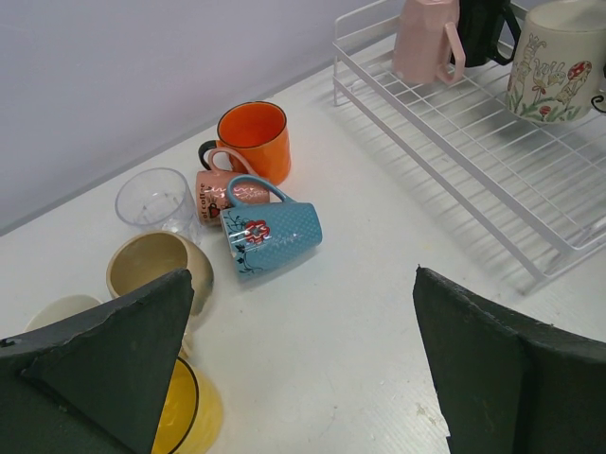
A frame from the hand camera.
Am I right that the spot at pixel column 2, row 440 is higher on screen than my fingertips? no
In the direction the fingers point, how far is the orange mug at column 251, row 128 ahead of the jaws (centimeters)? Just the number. 35.5
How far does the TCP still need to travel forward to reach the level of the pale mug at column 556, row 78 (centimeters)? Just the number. 32.9
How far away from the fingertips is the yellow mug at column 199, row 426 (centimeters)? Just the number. 22.4
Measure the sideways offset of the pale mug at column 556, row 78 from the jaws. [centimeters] 28.7 right
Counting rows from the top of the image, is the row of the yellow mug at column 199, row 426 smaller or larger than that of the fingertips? larger
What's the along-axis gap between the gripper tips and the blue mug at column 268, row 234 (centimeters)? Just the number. 16.7
